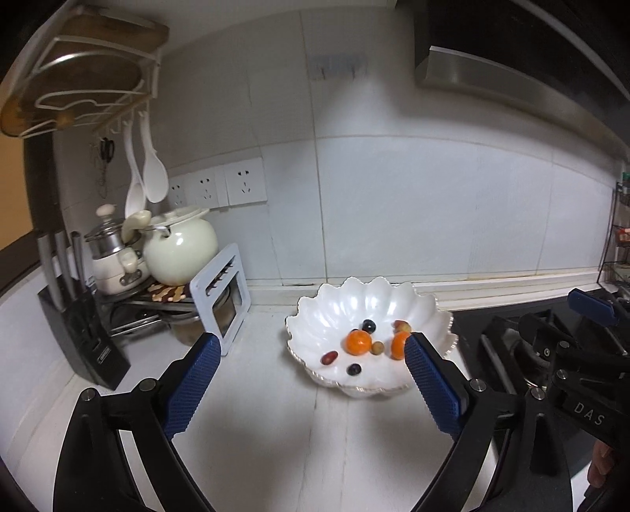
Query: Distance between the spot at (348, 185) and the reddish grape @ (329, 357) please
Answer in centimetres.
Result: Approx. 31.5 centimetres.
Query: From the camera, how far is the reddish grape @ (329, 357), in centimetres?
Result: Approx. 37.7 centimetres.
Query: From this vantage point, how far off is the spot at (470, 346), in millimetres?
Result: Approx. 367 millimetres.
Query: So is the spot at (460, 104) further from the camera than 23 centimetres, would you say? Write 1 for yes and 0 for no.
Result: 1
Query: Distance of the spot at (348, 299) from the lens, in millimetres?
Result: Approx. 492 millimetres.
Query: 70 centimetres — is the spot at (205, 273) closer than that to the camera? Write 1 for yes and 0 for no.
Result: 1
